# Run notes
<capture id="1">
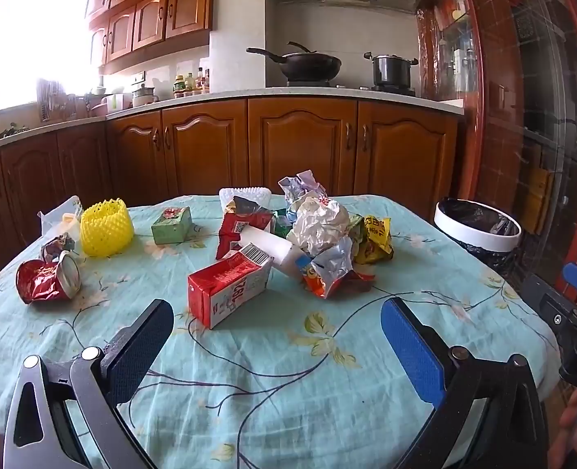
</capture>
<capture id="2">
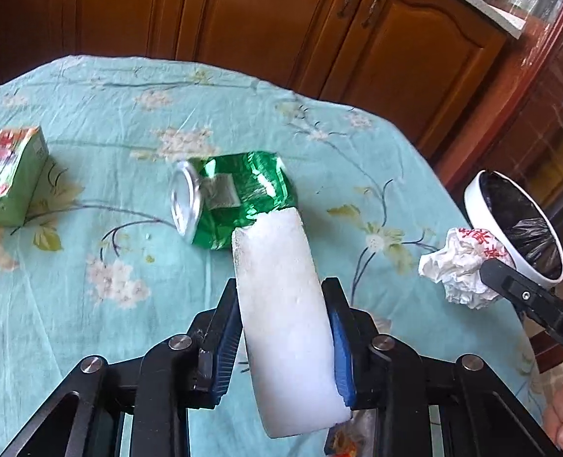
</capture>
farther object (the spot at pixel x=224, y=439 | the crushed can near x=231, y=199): the crushed can near x=231, y=199
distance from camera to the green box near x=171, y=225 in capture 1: 347 millimeters
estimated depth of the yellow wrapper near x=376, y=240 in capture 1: 300 millimeters
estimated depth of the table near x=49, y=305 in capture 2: 141 millimeters
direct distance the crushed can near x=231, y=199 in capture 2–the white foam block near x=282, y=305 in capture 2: 126 millimeters
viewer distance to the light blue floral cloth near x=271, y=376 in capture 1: 169 millimeters
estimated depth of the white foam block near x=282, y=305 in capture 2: 91 millimeters
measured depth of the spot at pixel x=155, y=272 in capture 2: 181 millimeters
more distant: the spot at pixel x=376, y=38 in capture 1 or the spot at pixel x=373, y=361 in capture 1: the spot at pixel x=376, y=38 in capture 1
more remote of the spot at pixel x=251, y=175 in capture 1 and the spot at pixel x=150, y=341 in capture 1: the spot at pixel x=251, y=175 in capture 1
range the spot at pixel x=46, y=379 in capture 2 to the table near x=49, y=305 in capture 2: 47 millimeters
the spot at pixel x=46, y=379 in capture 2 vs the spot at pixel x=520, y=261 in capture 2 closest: the spot at pixel x=46, y=379 in capture 2
